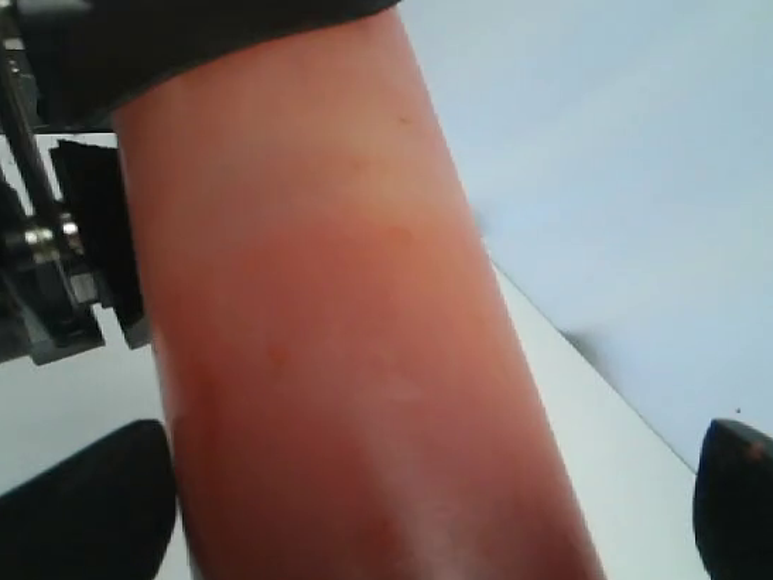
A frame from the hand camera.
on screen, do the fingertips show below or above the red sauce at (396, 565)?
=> above
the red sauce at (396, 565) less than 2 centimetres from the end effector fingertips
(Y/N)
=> N
